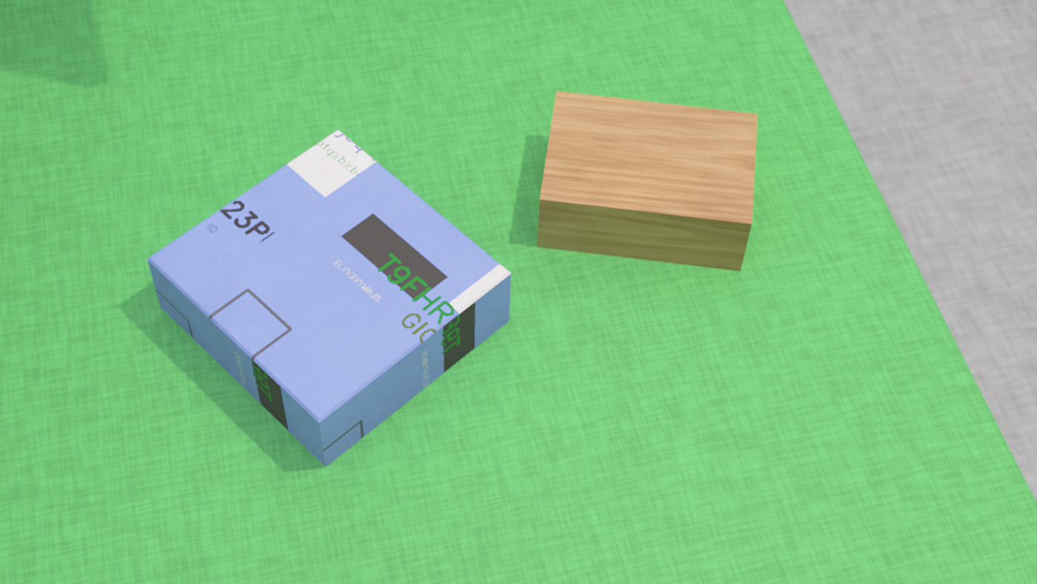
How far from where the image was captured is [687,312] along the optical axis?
530 mm

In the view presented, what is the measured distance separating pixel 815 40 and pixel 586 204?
3.983ft

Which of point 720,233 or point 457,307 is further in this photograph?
point 720,233

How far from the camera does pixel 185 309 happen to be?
1.651 ft

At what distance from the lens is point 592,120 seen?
0.545m

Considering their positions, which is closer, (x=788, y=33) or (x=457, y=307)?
(x=457, y=307)

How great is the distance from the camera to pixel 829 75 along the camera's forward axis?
1643 mm

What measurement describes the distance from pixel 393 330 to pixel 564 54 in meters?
0.165

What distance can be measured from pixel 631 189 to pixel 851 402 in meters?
0.103

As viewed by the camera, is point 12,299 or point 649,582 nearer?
point 649,582

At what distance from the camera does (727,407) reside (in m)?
0.508

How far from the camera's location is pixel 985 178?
156.4 centimetres

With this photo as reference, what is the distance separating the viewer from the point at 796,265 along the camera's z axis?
0.543m

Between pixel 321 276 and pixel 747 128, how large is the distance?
6.33 inches

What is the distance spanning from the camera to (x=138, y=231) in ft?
1.785

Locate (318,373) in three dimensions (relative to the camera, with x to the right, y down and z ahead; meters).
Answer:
(-0.062, 0.025, 0.477)

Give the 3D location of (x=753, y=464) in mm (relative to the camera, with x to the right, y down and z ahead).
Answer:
(76, 55, 495)
